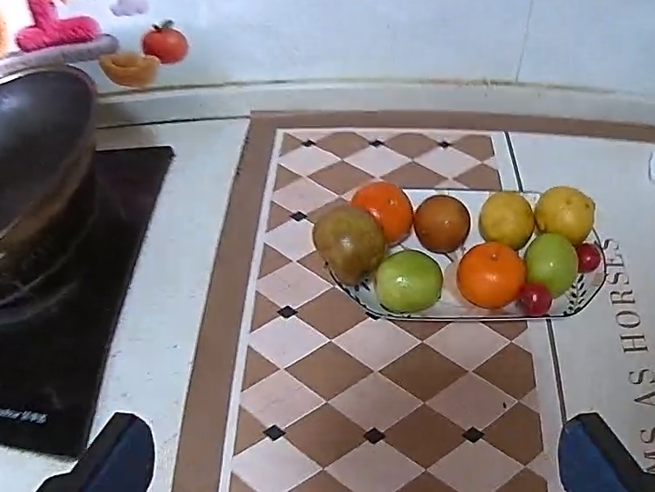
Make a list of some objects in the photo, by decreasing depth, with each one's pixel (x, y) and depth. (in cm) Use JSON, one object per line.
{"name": "small red fruit", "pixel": [163, 42], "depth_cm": 60.5}
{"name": "orange fruit", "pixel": [392, 209], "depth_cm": 50.9}
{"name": "yellow fruit", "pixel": [506, 218], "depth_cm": 50.2}
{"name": "brown round fruit", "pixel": [442, 223], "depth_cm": 49.8}
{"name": "glass fruit plate", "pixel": [451, 306], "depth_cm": 49.6}
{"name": "yellow fruit", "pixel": [567, 212], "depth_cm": 48.4}
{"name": "green apple", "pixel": [550, 260], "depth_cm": 46.9}
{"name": "orange fruit", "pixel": [492, 275], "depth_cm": 46.4}
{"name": "green apple", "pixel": [409, 280], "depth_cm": 45.7}
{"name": "small red fruit", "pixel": [535, 300], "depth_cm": 45.5}
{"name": "brown round fruit", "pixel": [352, 244], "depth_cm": 45.4}

